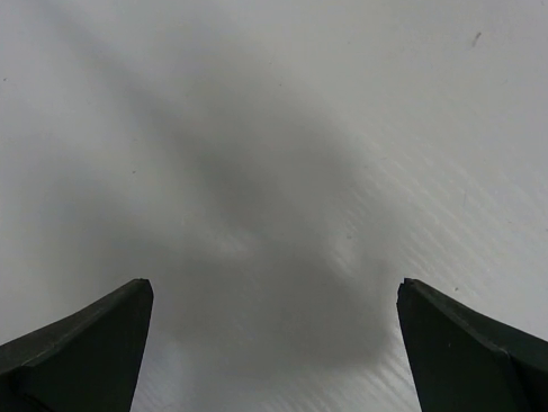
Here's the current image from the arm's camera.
What is the distance between the camera and pixel x=78, y=106? No need to be exact.
Approx. 18 centimetres
Checking: how far is pixel x=218, y=386 from my camera right now? No need to be exact.
Approx. 18 centimetres
camera to pixel x=537, y=341 distance pls
No need to be exact.
Approx. 9 centimetres
